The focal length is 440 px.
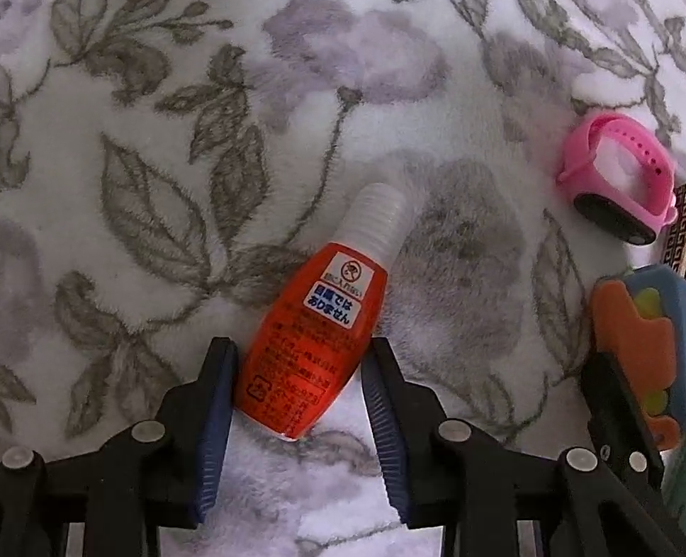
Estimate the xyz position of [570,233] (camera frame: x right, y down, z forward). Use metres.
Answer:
(0.086, -0.015, 0.147)

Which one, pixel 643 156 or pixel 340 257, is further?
pixel 643 156

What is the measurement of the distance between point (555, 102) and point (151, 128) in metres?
0.154

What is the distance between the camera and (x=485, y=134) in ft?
0.472

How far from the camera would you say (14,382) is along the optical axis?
0.108 meters

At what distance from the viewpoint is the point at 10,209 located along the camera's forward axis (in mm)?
112

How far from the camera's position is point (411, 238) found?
0.135m

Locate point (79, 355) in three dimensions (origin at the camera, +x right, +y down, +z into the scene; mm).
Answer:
(-79, 25, 113)

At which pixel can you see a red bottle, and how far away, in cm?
[308, 344], 10.5 cm

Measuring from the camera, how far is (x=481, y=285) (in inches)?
5.45

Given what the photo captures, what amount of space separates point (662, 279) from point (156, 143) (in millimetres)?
177

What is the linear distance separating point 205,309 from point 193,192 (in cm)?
3.6

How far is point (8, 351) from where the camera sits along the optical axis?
0.355ft

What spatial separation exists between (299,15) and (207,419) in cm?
13.5

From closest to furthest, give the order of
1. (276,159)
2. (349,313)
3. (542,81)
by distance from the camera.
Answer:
(349,313), (276,159), (542,81)

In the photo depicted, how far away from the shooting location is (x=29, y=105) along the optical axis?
11.5cm

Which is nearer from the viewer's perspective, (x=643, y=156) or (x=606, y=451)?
(x=606, y=451)

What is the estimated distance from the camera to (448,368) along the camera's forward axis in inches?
5.28
